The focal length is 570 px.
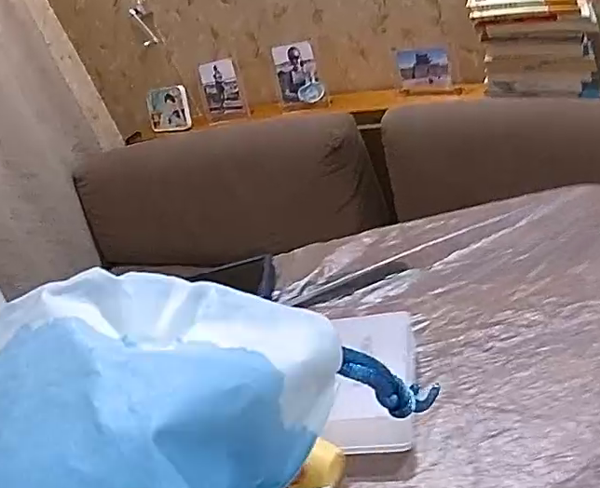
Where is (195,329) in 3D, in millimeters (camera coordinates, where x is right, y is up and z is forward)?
(-19, -16, 103)

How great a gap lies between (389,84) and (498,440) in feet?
3.987

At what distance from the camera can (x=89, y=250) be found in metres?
1.710

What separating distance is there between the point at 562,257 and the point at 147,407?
0.337 metres

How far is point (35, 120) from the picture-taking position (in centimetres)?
154.4

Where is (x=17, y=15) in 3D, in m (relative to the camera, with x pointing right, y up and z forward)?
(-0.778, 0.741, 1.507)

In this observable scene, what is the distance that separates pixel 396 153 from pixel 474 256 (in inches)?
30.80

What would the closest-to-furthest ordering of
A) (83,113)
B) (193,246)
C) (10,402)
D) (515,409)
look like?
1. (10,402)
2. (515,409)
3. (193,246)
4. (83,113)

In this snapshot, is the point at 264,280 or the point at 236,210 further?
the point at 236,210

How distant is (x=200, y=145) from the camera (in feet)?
4.568

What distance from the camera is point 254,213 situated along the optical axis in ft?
4.471

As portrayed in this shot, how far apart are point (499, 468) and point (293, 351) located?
17.9 centimetres

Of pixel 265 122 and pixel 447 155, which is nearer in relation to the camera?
pixel 447 155

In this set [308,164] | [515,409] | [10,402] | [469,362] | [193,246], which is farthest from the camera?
[193,246]

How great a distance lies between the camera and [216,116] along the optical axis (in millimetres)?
1559

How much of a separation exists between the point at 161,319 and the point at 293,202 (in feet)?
3.938

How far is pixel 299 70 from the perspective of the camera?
139.3 centimetres

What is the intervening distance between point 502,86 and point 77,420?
1.175 m

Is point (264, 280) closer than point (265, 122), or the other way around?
point (264, 280)

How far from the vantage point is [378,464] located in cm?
25.8

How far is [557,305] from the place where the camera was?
318 mm

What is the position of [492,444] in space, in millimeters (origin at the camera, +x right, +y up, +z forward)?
(95, -86, 250)

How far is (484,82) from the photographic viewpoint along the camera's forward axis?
1235mm
